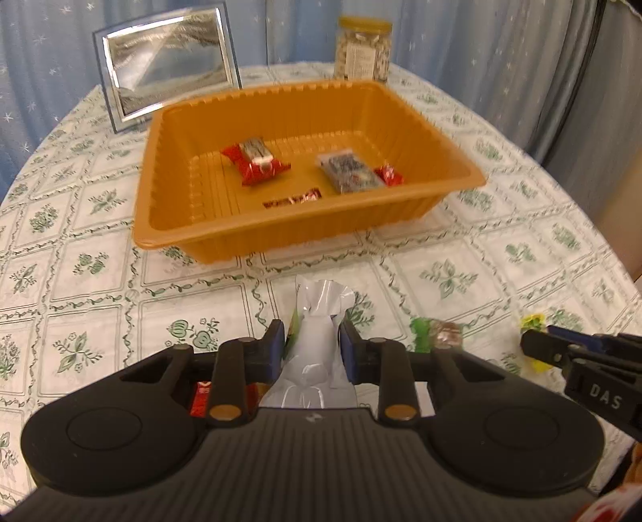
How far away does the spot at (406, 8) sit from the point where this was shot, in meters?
0.595

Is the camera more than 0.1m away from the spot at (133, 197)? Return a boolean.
True

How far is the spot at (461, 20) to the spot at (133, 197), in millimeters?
966

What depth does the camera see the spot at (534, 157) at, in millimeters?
1025

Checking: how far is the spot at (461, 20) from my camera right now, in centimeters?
60.9

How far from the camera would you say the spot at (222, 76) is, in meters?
0.398

